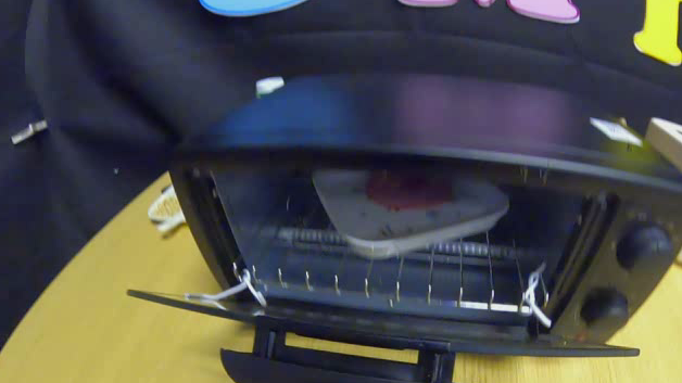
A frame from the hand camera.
What is the distance between the camera and the spot at pixel <131, 166>?
[A] 48.9 centimeters
[B] 79.2 centimeters
[B]
Camera distance of the spot at pixel <609, 80>?
[A] 58.2 centimeters
[B] 106.6 centimeters
[A]
how far the spot at pixel <390, 8> from the spot at pixel <568, 79>
[A] 39.5 centimeters
[B] 71.0 centimeters
[C] 127.7 centimeters
[D] 22.0 centimeters
[A]
